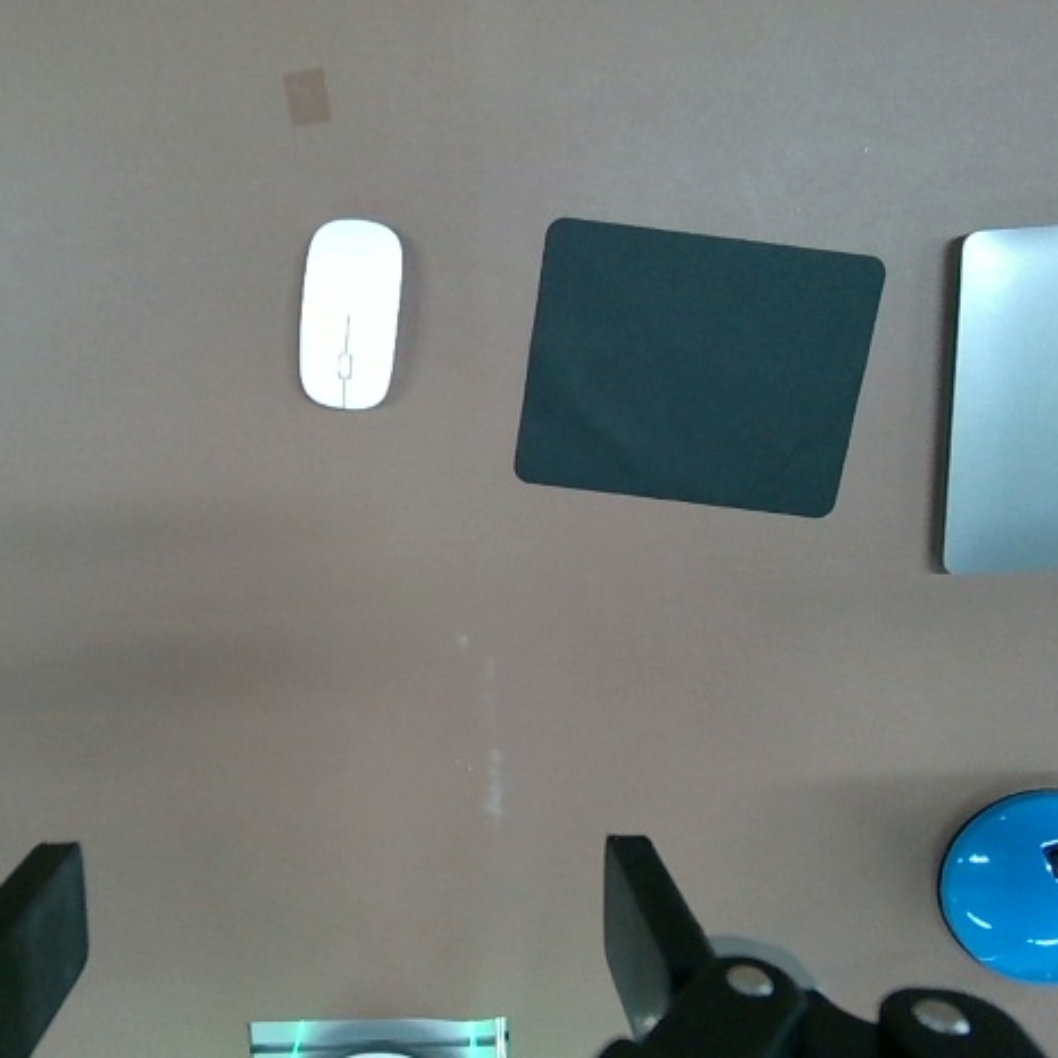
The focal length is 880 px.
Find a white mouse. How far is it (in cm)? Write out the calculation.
Pixel: (355, 257)
Endpoints: (340, 407), (358, 221)
Size in the image = sqrt((358 - 340)^2 + (407 - 221)^2) = 187 px
Actual size ≈ 11.1 cm
Distance from the camera = focal length * actual size / size in the image = 880 * 11.1 / 187 = 52.2 cm
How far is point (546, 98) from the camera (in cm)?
51.7
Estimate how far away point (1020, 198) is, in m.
0.522
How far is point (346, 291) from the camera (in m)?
0.526
